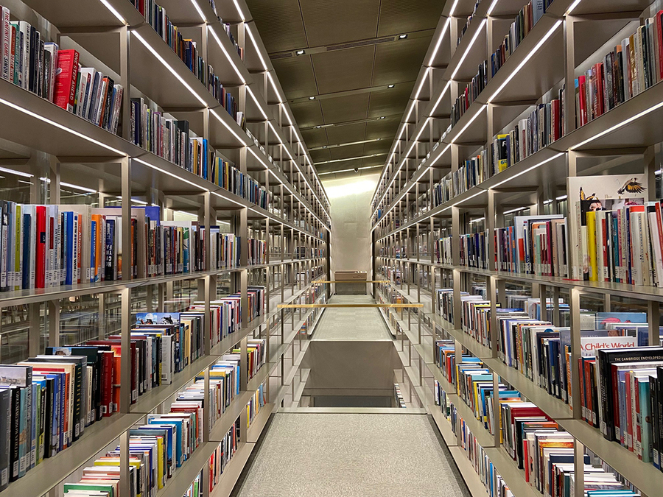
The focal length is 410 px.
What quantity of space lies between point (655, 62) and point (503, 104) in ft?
4.57

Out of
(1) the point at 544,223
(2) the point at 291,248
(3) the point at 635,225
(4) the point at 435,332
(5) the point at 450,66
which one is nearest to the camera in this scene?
(3) the point at 635,225

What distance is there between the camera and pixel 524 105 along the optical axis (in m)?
2.46

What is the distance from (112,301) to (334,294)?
35.5ft

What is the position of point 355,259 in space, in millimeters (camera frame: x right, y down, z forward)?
(919, 424, 15797)

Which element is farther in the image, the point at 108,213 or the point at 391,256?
the point at 391,256

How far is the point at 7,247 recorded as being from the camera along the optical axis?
1.08 metres

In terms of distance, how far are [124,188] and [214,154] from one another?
4.52ft

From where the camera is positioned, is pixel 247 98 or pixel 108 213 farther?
pixel 247 98

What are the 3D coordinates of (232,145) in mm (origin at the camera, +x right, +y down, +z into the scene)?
(-813, -846, 3377)

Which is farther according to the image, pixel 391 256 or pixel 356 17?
pixel 391 256

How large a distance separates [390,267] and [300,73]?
4.76 metres

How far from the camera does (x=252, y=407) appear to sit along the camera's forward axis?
3.48m

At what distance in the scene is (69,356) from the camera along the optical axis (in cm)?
129

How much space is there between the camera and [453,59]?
125 inches

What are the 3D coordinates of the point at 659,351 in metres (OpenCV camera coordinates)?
(0.98, 0.31, 1.22)

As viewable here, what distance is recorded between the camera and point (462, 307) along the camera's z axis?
10.3 feet

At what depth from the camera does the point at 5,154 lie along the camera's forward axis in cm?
149

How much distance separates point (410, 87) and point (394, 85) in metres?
0.38

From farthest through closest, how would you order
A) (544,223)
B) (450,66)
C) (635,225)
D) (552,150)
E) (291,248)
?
1. (291,248)
2. (450,66)
3. (544,223)
4. (552,150)
5. (635,225)

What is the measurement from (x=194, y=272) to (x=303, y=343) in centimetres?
469

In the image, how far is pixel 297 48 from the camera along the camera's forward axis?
4.97 m

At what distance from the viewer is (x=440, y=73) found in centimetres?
460
